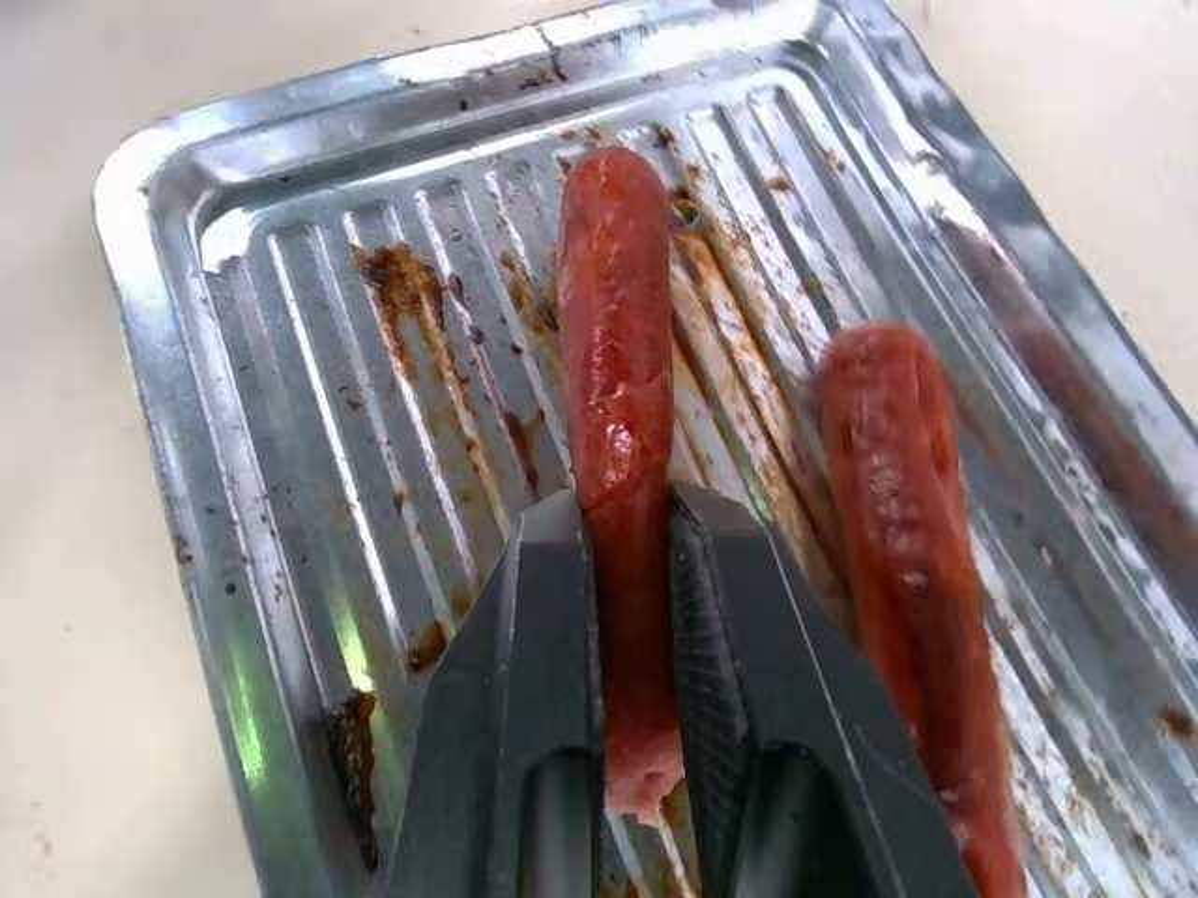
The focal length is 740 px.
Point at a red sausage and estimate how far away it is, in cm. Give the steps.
Position in the image: (618, 337)
Edge pixels: (610, 146), (629, 812)
Span in pixels = √((629 − 610)² + (812 − 146)²) = 666 px
Actual span ≈ 9.3 cm
Depth = focal length × actual span / span in pixels = 740 × 9.3 / 666 = 10.3 cm
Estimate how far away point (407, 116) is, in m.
0.134
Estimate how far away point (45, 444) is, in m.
0.120
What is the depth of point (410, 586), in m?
0.113
